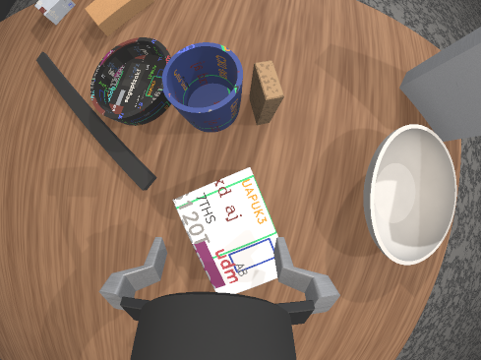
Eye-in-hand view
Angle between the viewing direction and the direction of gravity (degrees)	1
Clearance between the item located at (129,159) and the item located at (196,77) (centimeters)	5.9
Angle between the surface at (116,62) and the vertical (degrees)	3
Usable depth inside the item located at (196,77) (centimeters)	6.3
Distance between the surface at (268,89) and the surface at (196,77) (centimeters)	7.9
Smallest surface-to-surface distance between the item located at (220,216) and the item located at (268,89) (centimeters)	4.3
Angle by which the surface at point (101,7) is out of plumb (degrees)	90
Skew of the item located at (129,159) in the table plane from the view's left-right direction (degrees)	43
